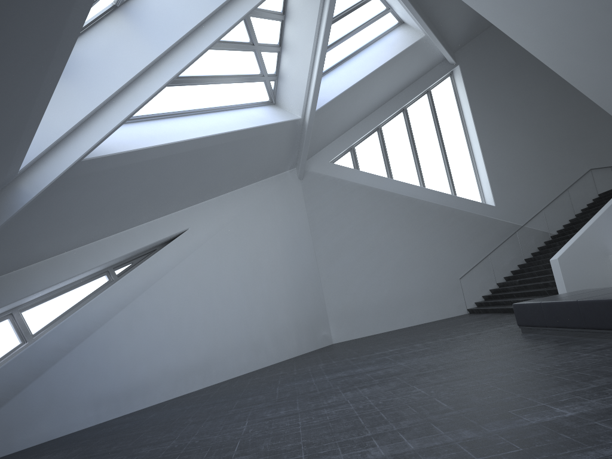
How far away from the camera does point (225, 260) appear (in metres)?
13.3

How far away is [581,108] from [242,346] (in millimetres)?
18316

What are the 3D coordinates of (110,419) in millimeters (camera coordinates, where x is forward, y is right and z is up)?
(9379, -3464, -3358)

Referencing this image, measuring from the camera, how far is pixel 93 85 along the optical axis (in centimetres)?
848

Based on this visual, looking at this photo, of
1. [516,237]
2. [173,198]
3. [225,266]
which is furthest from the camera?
[516,237]

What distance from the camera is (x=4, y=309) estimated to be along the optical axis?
877 centimetres

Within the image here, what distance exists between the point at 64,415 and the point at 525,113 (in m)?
20.0

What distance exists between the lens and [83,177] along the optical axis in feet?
30.3

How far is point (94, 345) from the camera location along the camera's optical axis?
947cm

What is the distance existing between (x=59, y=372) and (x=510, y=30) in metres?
12.7

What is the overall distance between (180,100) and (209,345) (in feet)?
18.8

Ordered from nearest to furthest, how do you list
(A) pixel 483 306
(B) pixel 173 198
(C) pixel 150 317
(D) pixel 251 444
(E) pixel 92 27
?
(D) pixel 251 444 < (E) pixel 92 27 < (C) pixel 150 317 < (B) pixel 173 198 < (A) pixel 483 306

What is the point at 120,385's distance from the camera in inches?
384

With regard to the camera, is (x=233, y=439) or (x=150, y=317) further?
(x=150, y=317)

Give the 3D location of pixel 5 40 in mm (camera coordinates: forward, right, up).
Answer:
(3552, -2017, 1268)

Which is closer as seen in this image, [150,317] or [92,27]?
[92,27]

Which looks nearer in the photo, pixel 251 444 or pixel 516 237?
pixel 251 444

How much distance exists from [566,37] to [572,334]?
763 cm

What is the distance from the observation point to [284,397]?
7.96 metres

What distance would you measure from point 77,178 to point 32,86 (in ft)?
14.8

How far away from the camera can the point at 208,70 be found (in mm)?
12753

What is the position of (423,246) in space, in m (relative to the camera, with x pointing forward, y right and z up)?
(18.97, 4.20, -0.61)

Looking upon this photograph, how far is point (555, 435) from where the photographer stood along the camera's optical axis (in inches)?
148
